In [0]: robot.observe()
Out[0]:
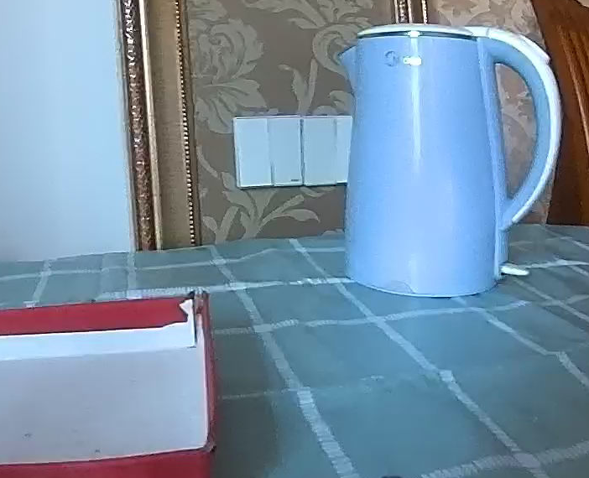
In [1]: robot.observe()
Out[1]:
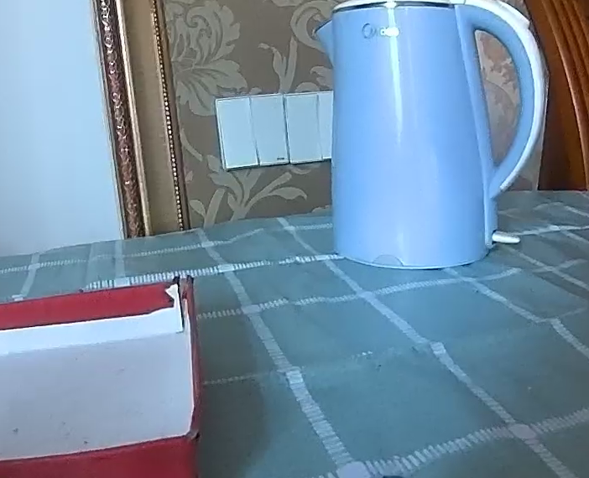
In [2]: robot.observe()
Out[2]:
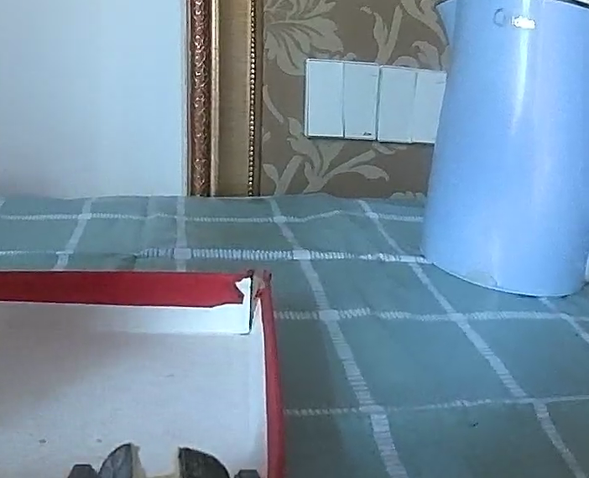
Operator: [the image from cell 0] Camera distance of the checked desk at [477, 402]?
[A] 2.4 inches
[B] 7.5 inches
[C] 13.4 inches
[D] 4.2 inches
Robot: C
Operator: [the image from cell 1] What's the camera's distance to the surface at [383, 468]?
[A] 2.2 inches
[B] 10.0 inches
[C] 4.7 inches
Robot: B
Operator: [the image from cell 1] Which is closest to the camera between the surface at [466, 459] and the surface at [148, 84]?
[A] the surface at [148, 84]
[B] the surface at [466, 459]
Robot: B
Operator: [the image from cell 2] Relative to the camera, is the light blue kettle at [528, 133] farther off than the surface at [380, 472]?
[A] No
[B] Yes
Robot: B
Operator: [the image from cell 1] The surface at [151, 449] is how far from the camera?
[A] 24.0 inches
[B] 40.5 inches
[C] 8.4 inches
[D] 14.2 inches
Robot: C
